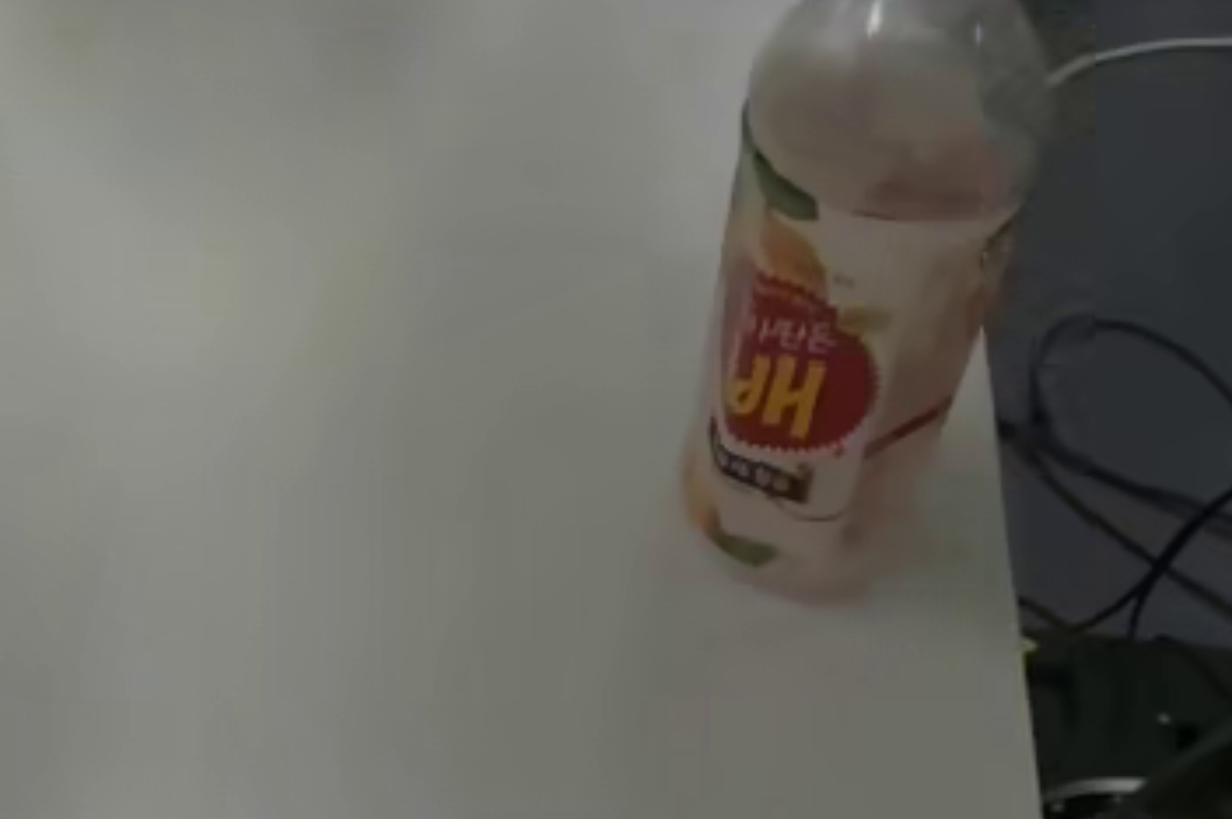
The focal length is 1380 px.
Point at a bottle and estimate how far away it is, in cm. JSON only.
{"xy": [887, 162], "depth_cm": 28.3}
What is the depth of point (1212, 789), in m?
0.716
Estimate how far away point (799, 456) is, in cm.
35.4
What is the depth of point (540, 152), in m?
0.520
